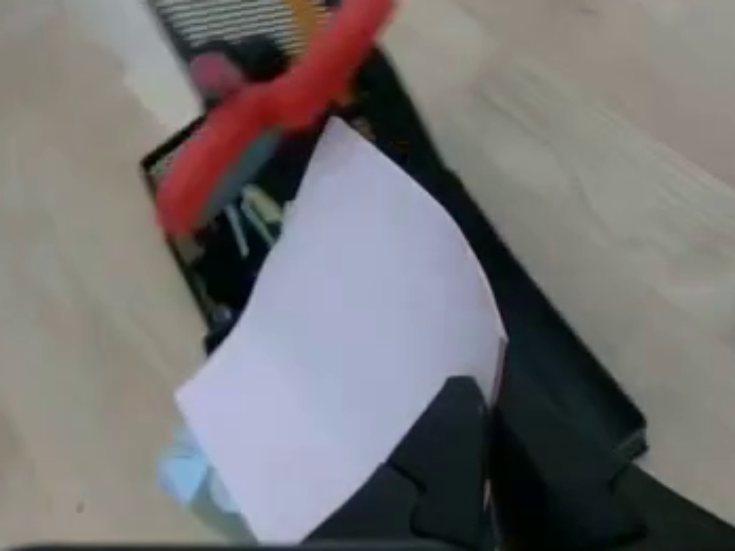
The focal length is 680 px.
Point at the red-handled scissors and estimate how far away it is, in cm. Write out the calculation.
Position in the image: (279, 104)
Endpoints: (159, 209), (393, 2)
Apparent span = √((393 - 159)² + (209 - 2)²) = 312 px
True span ≈ 6.4 cm
Distance from the camera = focal length · true span / apparent span = 680 · 6.4 / 312 = 13.9 cm
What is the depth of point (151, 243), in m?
0.323
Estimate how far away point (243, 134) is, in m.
0.142
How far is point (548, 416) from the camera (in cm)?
8.7
